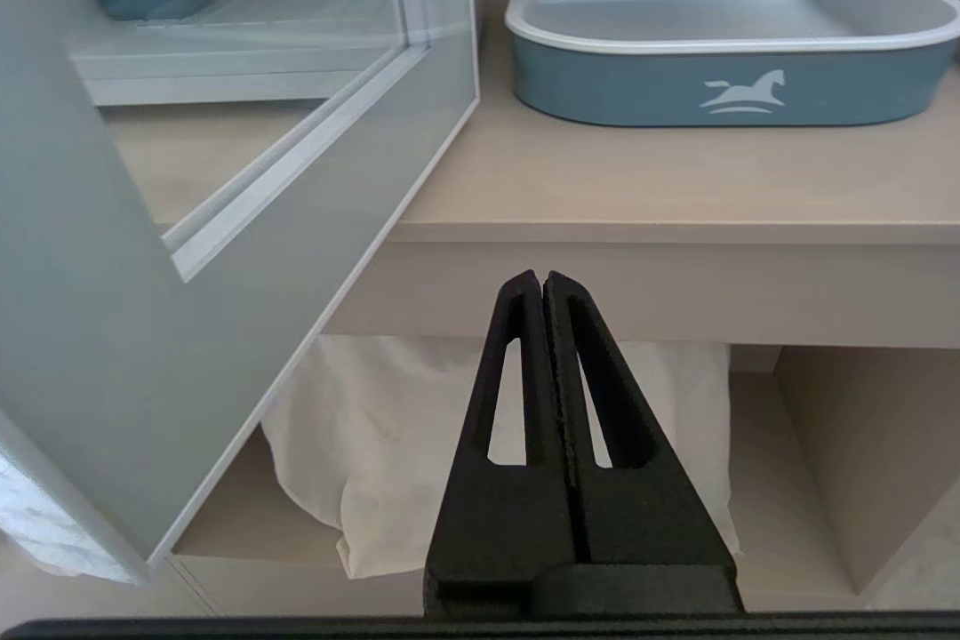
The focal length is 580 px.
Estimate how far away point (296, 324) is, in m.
0.230
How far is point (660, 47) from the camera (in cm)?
39.1
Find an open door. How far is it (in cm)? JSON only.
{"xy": [100, 312], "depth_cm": 14.5}
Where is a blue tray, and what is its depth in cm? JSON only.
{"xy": [733, 81], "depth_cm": 39.9}
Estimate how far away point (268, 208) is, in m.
0.212
